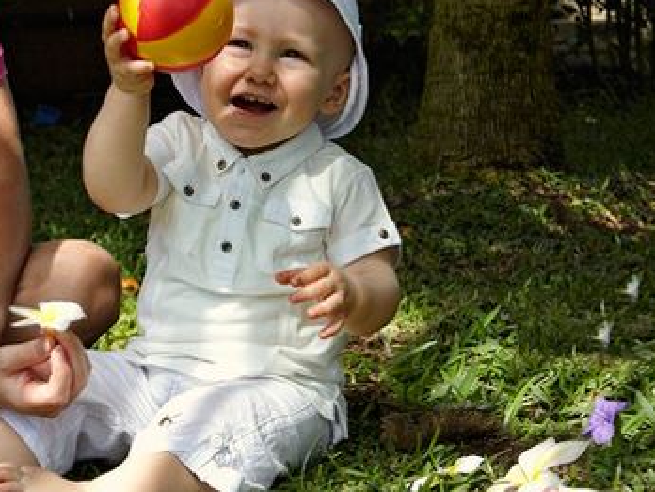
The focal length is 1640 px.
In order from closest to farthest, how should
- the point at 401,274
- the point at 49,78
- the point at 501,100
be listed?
the point at 401,274 < the point at 501,100 < the point at 49,78

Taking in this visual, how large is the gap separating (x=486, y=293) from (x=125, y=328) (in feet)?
2.77

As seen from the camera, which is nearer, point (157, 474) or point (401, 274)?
point (157, 474)

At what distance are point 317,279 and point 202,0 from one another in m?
0.46

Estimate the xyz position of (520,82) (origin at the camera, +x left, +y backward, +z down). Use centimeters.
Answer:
(-58, -497, -49)

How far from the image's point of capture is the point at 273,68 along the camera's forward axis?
2690 millimetres

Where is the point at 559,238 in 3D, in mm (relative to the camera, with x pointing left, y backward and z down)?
(-609, -4377, -21)

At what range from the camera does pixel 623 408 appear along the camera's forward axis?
299 cm

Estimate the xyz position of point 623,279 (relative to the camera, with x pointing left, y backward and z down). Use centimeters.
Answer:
(-70, -397, 8)

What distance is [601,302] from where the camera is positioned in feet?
12.3

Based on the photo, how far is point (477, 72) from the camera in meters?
4.95

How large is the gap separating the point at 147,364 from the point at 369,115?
3617mm

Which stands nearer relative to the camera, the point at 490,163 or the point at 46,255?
the point at 46,255

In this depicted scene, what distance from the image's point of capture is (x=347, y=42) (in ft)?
8.93

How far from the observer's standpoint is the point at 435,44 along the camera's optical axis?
5.02 meters

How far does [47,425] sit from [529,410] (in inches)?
36.4

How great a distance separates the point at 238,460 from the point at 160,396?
24 centimetres

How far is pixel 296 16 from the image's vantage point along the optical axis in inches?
105

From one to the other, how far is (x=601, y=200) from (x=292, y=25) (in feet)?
7.73

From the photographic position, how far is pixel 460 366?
3294mm

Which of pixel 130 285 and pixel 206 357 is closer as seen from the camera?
pixel 206 357

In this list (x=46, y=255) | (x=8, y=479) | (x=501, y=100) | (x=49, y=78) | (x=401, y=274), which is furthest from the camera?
(x=49, y=78)

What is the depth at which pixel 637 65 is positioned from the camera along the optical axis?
6.93 meters
